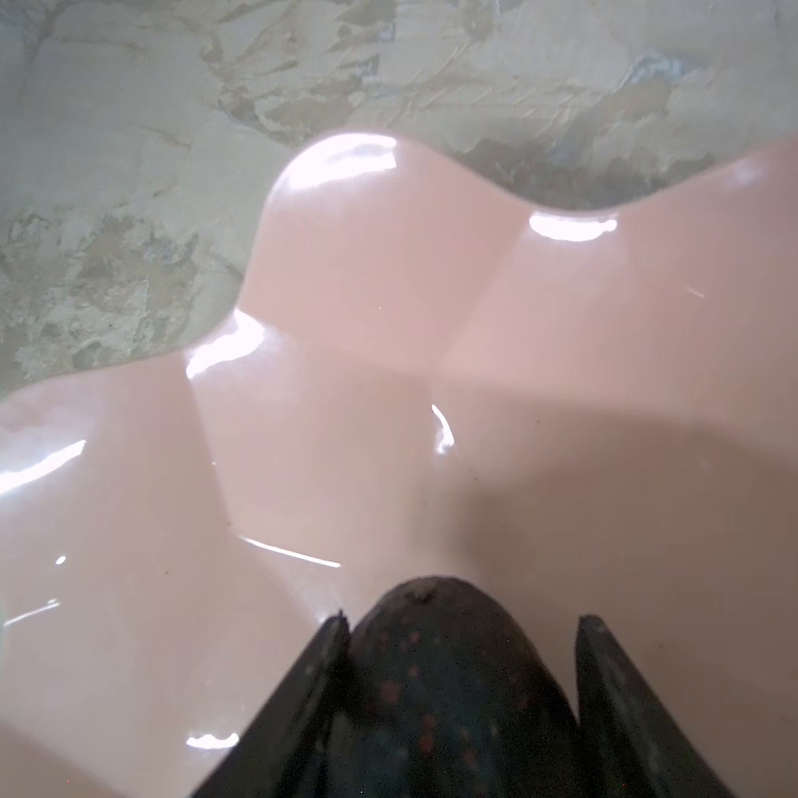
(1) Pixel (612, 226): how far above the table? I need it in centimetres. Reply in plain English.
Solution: Its height is 5.3 centimeters.
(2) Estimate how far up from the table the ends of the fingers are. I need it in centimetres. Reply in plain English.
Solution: The tips are 4.2 centimeters up.
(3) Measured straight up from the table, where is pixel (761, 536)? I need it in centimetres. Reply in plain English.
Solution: Its height is 2.0 centimeters.
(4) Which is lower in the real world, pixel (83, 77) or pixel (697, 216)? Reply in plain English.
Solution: It's pixel (83, 77).
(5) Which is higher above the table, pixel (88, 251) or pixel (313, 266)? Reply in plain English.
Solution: It's pixel (313, 266).
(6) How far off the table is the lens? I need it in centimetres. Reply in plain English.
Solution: It's 14.3 centimeters up.
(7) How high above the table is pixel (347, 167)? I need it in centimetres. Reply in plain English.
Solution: It's 6.6 centimeters up.
